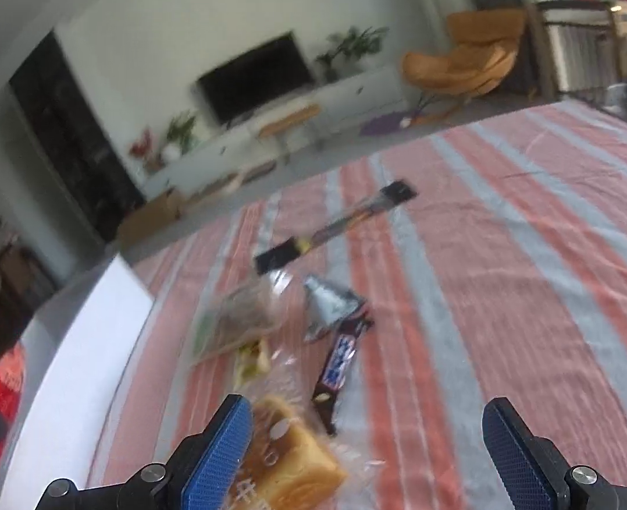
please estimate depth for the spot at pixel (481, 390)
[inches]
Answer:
8.0
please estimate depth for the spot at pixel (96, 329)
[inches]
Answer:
15.9
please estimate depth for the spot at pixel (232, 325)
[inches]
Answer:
12.7
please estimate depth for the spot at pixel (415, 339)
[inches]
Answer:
10.3
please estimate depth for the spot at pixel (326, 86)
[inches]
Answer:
100.7
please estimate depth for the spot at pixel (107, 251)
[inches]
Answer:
131.8
